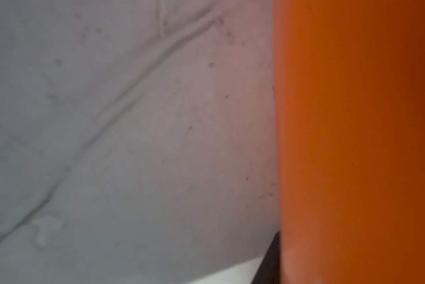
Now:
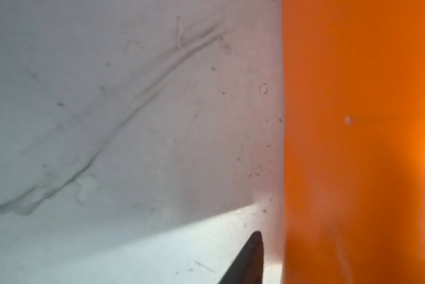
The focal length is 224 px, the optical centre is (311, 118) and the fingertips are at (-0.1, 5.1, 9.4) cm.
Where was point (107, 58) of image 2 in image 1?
[56, 53]
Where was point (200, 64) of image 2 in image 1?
[194, 59]
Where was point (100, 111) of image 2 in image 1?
[55, 128]
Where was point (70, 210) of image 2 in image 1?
[27, 259]
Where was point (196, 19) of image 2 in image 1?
out of view
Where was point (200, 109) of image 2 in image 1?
[195, 119]
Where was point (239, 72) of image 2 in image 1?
[247, 68]
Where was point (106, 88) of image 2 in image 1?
[60, 97]
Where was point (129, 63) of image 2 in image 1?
[90, 60]
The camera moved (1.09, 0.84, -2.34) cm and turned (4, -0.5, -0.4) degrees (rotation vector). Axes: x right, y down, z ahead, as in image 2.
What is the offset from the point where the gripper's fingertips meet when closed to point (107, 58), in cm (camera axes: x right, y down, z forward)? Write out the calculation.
In image 1: (56, 53)
Lens distortion: small
Corrected for the turn = (56, 53) rotated by (-4, 0.5, 0.4) degrees = (65, 68)
Shift in x = 65 - 107 = -42 px
Pixels from centre = 65 - 311 = -246 px
Depth = (focal length * move right - pixels from centre * move ahead) / shift = (224 * 1.09 - (-246) * (-2.34)) / (-42) = (244.16 - 575.64) / (-42) = -331.48 / (-42) = 7.9 cm
Right of the camera = (x - centre x) * depth / focal length = (107 - 311) * 7.9 / 224 = -7.2 cm
Down from the camera = (y - centre y) * depth / focal length = (58 - 118) * 7.9 / 224 = -2.1 cm
Offset = (right, down, depth) - fingertips = (-7.2, -2.1, 7.9) - (-0.1, 5.1, 9.4) = (-7.1, -7.2, -1.5) cm
Between the fingers? no
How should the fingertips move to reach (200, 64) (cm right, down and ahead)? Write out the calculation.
In image 1: (194, 59)
Lens distortion: small, but non-square pixels can throw off triangulation
Estimated depth ~ 9.0 cm
Right of the camera ~ -4.4 cm
Down from the camera ~ -2.0 cm
Offset = (right, down, depth) - fingertips = (-4.4, -2.0, 9.0) - (-0.1, 5.1, 9.4) = (-4.3, -7.1, -0.4) cm
Between the fingers? no
